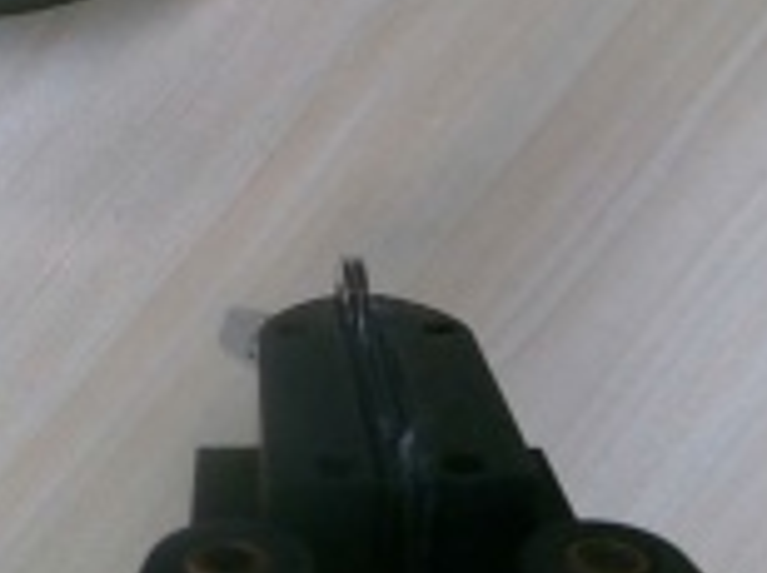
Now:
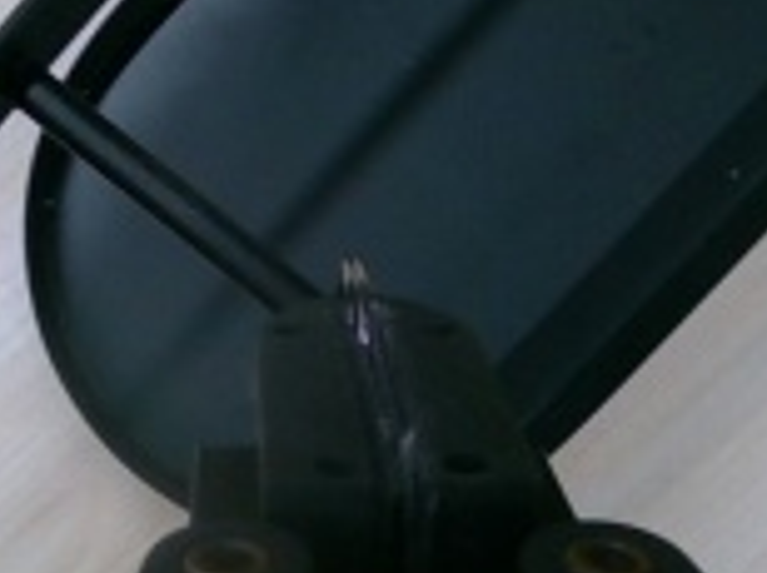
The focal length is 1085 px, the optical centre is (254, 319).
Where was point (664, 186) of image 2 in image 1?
out of view
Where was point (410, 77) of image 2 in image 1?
out of view
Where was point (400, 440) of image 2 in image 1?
on the gripper
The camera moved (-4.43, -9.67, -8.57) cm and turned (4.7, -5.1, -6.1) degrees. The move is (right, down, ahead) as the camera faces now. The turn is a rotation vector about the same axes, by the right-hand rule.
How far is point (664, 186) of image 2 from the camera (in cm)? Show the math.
Same point in image 1: out of view, so can't triangulate
Estimated depth ~ 29.2 cm
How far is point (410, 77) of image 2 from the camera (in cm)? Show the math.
Same point in image 1: out of view, so can't triangulate
Estimated depth ~ 28.8 cm
